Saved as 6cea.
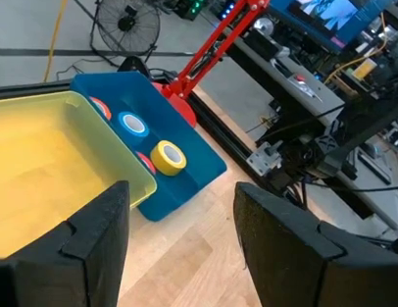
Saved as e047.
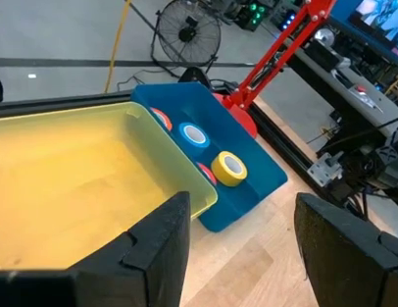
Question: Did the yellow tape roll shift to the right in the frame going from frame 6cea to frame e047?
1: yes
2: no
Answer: 1

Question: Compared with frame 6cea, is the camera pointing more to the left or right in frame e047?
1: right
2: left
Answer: 2

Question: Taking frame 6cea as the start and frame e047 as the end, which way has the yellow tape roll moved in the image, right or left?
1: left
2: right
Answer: 2

